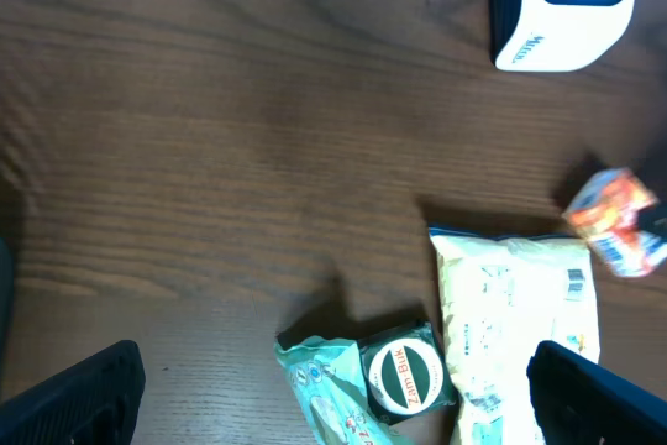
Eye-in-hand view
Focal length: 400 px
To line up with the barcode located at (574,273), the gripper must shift right.
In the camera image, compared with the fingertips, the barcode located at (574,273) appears higher.
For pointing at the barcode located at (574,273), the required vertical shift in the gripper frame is down.
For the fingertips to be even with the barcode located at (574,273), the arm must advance 0.177 m.
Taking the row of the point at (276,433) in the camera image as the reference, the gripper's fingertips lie above it.
